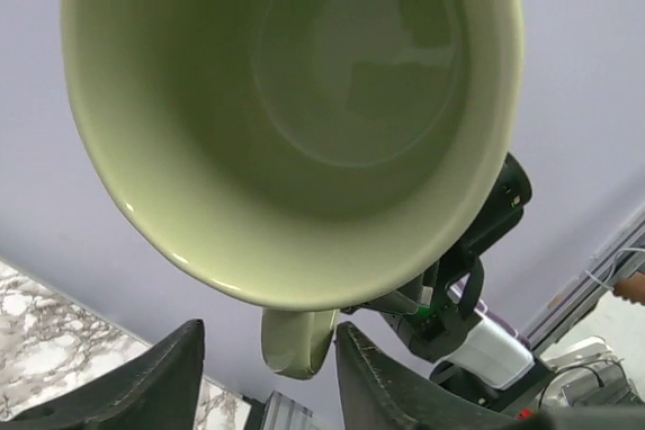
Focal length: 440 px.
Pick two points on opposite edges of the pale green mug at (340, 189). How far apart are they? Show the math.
Actual size ≈ 8.6 cm
Endpoints: (107, 189), (490, 189)
Apparent size = 490 − 107 = 383 px
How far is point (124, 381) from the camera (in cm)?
9.3
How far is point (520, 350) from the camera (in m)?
0.451
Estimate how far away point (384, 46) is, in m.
0.137
